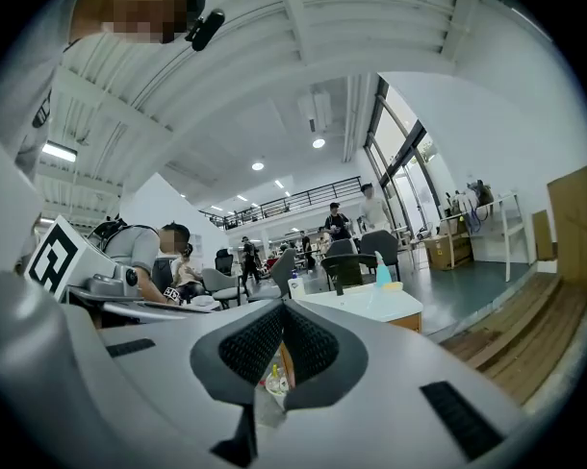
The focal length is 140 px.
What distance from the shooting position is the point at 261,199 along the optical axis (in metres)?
6.831

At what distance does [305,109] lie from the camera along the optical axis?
12.229ft

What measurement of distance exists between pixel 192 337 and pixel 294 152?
6809 mm

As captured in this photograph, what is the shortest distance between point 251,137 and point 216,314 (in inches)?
238.54

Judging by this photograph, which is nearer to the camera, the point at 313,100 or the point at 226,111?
the point at 226,111

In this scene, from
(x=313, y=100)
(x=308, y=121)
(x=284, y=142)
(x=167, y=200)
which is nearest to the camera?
(x=167, y=200)

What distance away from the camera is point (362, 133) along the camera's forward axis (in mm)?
4414

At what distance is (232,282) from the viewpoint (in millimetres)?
1510

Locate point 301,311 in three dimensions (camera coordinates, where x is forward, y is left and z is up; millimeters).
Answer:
(89, -6, -51)

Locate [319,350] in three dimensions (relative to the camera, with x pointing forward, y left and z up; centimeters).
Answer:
(6.9, -1.5, -6.5)

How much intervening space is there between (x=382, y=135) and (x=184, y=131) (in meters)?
5.166

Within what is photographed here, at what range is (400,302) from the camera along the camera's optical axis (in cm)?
48.7

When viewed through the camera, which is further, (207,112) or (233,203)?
(233,203)

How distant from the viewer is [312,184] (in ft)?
21.614

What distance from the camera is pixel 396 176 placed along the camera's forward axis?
384.6cm

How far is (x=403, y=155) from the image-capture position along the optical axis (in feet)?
9.607

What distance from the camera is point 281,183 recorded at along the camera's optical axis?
21.732ft

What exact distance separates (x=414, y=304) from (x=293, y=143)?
6.330 meters

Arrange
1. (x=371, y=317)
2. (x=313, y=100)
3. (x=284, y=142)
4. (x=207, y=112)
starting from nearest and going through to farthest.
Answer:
(x=371, y=317) → (x=207, y=112) → (x=313, y=100) → (x=284, y=142)

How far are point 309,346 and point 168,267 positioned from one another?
2786mm

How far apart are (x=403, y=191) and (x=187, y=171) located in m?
8.377

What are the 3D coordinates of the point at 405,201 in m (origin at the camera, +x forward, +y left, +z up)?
(3.774, -3.433, 0.991)

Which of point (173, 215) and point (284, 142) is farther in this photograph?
point (284, 142)
